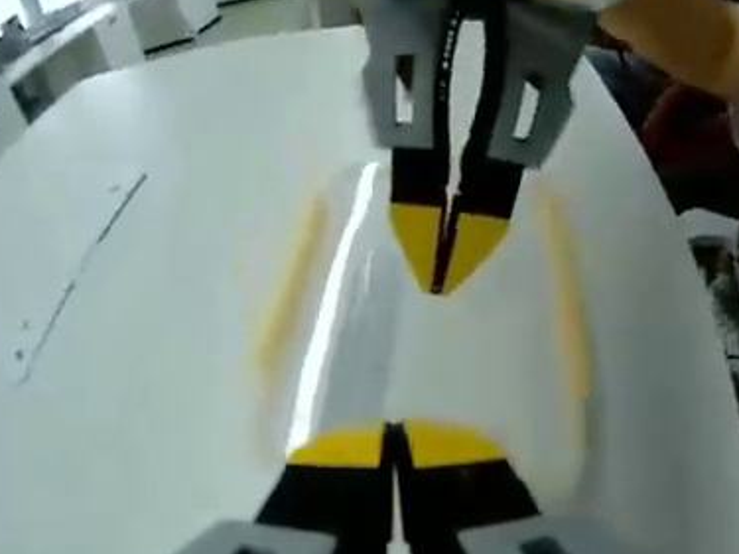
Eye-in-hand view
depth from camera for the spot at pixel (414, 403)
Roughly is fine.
Somewhere near 24 centimetres.
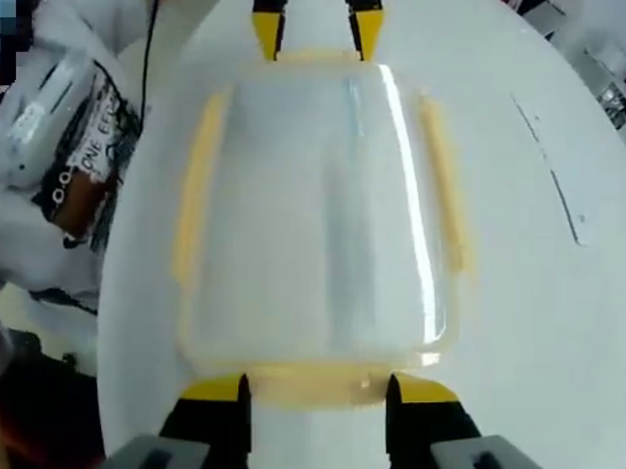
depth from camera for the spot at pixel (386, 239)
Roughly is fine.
Somewhere near 23 centimetres.
